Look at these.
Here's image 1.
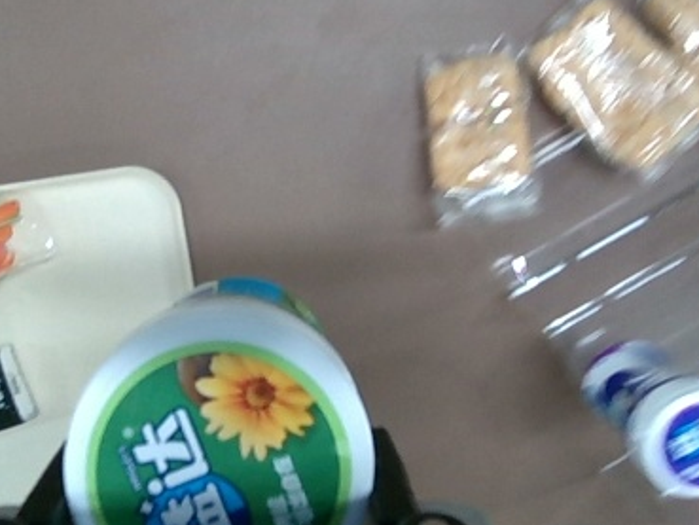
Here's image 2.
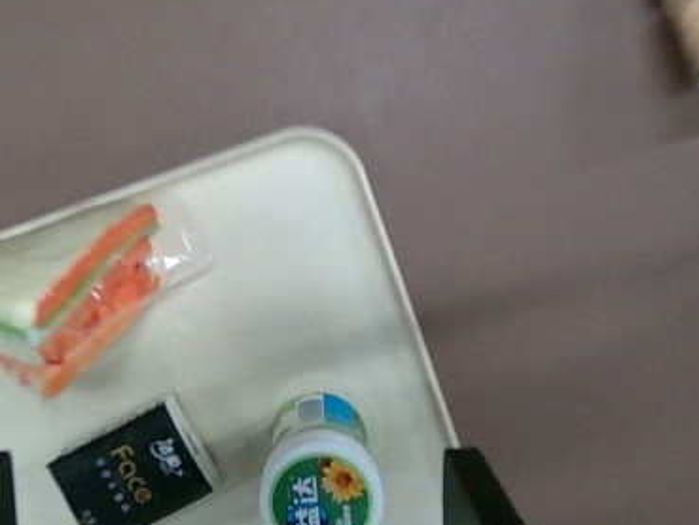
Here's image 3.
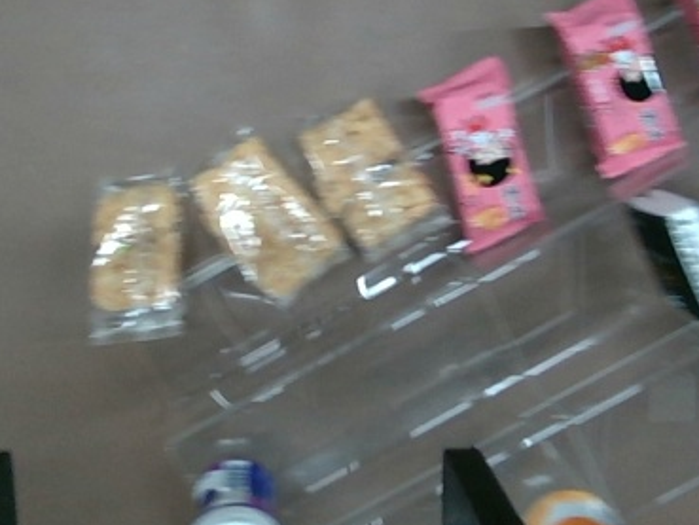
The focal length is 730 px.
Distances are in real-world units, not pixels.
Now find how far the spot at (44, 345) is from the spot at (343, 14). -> 13.3 in
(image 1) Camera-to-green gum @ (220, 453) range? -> 5.1 in
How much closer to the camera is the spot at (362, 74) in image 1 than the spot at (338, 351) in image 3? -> 3.1 in
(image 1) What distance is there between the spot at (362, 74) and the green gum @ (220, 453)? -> 15.7 in
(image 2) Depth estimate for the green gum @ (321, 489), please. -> 12.8 in
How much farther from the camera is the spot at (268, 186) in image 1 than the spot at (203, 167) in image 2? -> 4.5 in
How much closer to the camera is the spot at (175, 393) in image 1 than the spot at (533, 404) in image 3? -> 18.7 in
